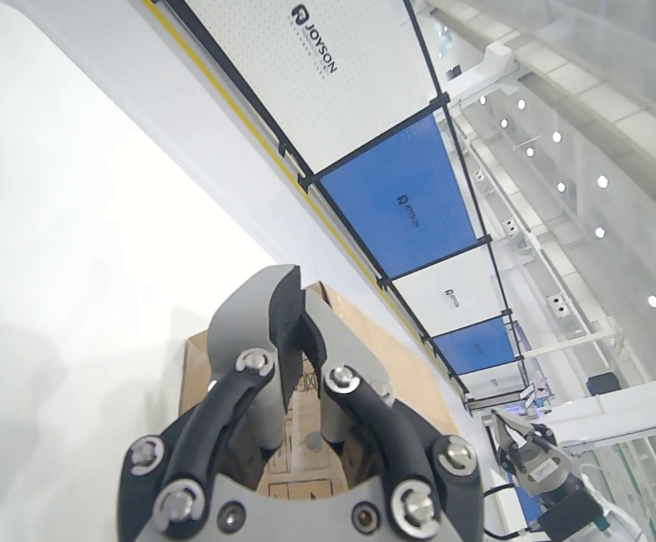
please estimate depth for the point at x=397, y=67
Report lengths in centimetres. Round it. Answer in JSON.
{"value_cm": 204}
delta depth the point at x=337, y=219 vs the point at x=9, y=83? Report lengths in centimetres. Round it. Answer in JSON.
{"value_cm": 272}
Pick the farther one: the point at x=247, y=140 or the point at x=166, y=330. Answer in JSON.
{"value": "point at x=247, y=140"}
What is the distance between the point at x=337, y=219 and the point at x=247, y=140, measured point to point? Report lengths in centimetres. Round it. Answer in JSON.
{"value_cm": 115}
